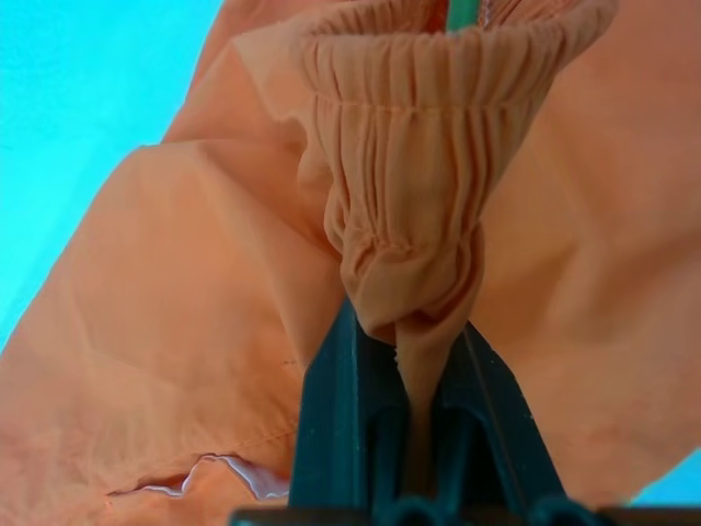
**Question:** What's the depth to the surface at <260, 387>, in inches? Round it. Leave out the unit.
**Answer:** 4

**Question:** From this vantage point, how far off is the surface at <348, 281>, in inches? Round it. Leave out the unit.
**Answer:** 3

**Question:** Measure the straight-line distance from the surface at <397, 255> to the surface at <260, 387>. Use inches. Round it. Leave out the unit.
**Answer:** 2

